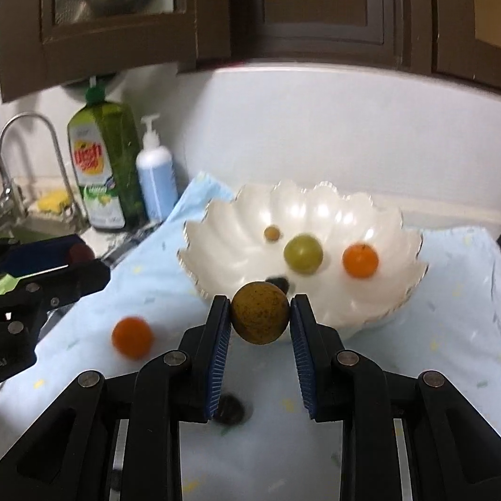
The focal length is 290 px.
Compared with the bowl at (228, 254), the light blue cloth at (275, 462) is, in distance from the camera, closer.
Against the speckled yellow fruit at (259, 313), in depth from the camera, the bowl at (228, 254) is farther.
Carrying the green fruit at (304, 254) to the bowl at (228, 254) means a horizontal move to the left in the frame.
